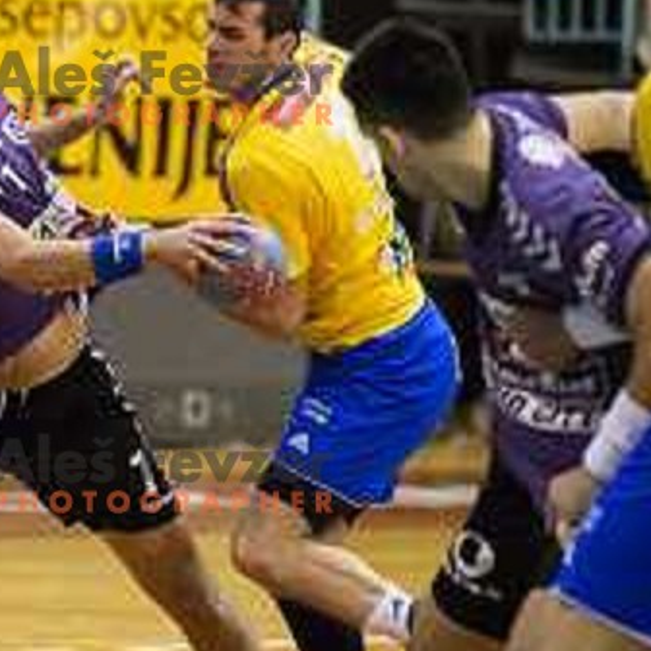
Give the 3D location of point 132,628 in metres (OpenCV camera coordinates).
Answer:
(-0.71, 1.11, 13.40)

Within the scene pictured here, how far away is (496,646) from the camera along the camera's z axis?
9.79 metres

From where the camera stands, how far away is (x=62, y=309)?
10.7 meters

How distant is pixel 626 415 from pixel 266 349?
435 inches

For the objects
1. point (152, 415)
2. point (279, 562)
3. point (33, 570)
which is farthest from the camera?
point (152, 415)

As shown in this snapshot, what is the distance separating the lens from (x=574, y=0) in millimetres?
20861

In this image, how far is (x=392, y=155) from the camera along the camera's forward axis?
9.07 meters

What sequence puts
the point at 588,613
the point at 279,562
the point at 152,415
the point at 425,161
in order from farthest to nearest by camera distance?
the point at 152,415 → the point at 279,562 → the point at 425,161 → the point at 588,613

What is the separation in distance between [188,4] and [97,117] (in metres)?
6.10

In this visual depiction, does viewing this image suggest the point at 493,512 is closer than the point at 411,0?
Yes

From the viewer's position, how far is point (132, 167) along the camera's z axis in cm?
1780

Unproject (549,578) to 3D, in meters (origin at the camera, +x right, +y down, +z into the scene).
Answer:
(0.59, 0.67, 9.61)

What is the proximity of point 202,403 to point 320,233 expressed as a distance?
776 cm

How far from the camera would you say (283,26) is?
34.7 ft

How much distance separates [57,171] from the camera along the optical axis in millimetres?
17734

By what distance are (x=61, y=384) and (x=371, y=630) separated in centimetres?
117

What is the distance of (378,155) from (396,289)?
49cm

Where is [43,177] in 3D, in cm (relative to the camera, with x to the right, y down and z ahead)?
(-84, -44, 1085)

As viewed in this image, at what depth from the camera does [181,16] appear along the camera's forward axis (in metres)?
17.2

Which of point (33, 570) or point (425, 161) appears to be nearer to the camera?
point (425, 161)

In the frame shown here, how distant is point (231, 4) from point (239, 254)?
3.57 feet

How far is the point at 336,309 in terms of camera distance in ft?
35.0

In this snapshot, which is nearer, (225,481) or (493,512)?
(493,512)
